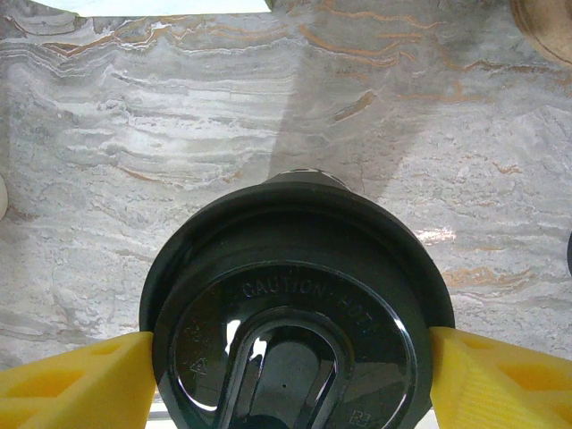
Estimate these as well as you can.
Q: Relative to the camera, is the takeout coffee at pixel x=290, y=268 farther off than the marble table at pixel x=179, y=116?
A: No
Q: Please report the distance between the lens and the point at x=277, y=335. I need it in cm.
A: 8 cm
Q: Relative to the camera, is the point at x=202, y=79 farther off than the point at x=29, y=167?
A: No
Q: the point at x=240, y=194 vs the point at x=310, y=28, which is further away
A: The point at x=310, y=28
Q: Distance of the point at x=406, y=167 from the lens, in cm?
A: 20 cm
Q: How far is it from the takeout coffee at pixel x=290, y=268 over to the marble table at pixel x=179, y=116, in cm?
A: 16 cm
